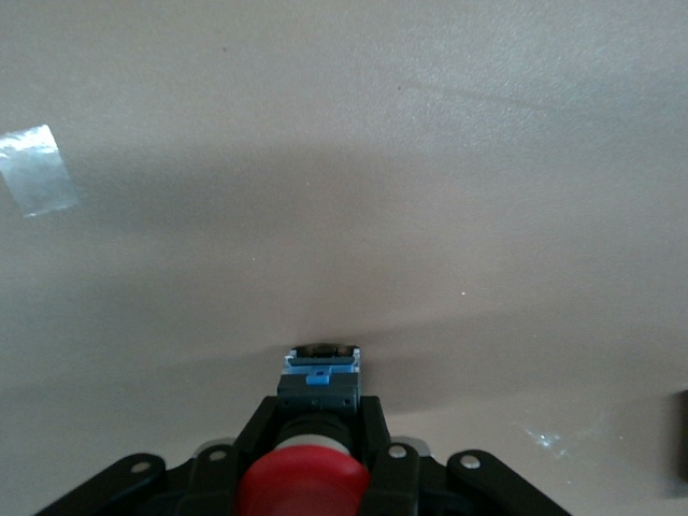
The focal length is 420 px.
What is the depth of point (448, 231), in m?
0.166
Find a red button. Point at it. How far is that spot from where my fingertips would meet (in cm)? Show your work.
Where the fingertips would meet: pixel (321, 420), depth ≈ 16.4 cm
Red button: pixel (295, 481), depth ≈ 10.0 cm
Forward = object depth − fingertip depth = 10.0 − 16.4 = -6.4 cm
Right of the fingertips ≈ -0.2 cm
Down from the fingertips ≈ -1.0 cm
Straight-line distance = √(forward² + right² + down²) = √((-6.4)² + (-0.2)² + (-1.0)²) = 6.5 cm
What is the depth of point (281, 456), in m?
0.107
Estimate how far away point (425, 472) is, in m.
0.106
